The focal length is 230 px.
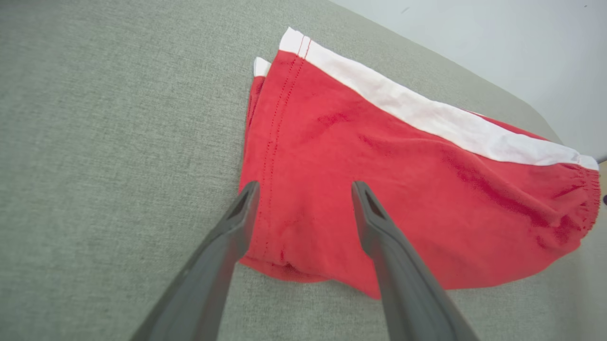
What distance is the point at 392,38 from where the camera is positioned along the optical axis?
0.324m

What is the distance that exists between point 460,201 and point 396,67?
16.9 centimetres

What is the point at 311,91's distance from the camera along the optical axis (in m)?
0.156

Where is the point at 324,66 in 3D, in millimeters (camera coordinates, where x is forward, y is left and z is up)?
(154, -15, 65)

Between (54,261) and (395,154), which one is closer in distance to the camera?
(54,261)

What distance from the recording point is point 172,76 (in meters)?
0.144

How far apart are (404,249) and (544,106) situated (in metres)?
1.016

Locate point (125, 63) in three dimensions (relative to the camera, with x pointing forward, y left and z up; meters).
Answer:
(0.137, 0.106, 0.061)

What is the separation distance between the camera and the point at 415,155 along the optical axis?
176 mm

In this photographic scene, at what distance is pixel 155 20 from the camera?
6.37 inches

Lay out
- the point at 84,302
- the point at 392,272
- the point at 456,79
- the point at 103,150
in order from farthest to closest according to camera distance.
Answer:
1. the point at 456,79
2. the point at 103,150
3. the point at 84,302
4. the point at 392,272

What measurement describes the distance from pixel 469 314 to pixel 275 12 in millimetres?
302

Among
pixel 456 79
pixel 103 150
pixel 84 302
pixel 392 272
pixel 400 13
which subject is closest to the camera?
pixel 392 272

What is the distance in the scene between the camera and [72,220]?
0.324 ft

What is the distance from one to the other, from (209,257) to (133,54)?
14.4 cm

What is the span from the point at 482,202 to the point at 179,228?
21.2 centimetres

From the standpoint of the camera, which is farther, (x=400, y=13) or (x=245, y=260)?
(x=400, y=13)

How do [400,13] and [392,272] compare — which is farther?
[400,13]

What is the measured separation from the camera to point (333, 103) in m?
0.162

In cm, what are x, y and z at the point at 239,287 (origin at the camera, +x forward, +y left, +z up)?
(11.3, 3.0, -6.0)

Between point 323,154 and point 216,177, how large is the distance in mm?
68

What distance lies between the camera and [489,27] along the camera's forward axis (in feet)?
1.696

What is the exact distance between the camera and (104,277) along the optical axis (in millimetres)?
96
